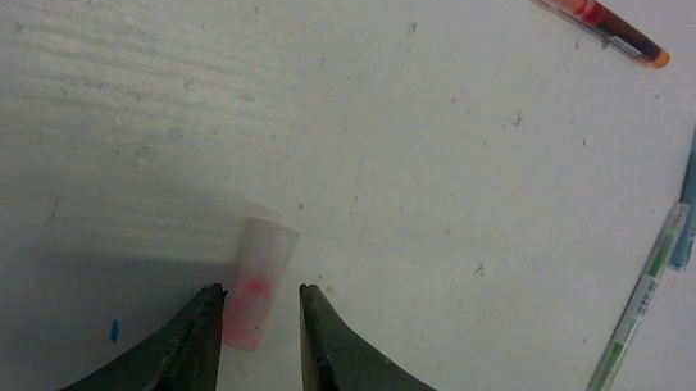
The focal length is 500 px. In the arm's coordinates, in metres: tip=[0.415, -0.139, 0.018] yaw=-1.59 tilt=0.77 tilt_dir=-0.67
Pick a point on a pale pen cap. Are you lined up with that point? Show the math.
Pale pen cap: pixel (255, 283)
Going straight down, the gripper lands at: (249, 279)
Error right in the picture ≈ 0.002 m
Error up in the picture ≈ -0.002 m
Picture right, in the arm's axes = (cos(yaw), sin(yaw)) = (cos(-1.59), sin(-1.59)) = (-0.019, -1.000)
Picture up, in the arm's axes = (-sin(yaw), cos(yaw)) = (1.000, -0.019)
Move = error right × picture right + error up × picture up = 0.002 × (-0.019, -1.000) + (-0.002) × (1.000, -0.019) = (-0.002, -0.002) m
New position = tip + move = (0.415, -0.139) + (-0.002, -0.002) = (0.413, -0.141) m
Length of the move = √((-0.002)² + (-0.002)²) = 0.003 m
Lined up (within 0.02 m)? 0.003 < 0.02, so yes
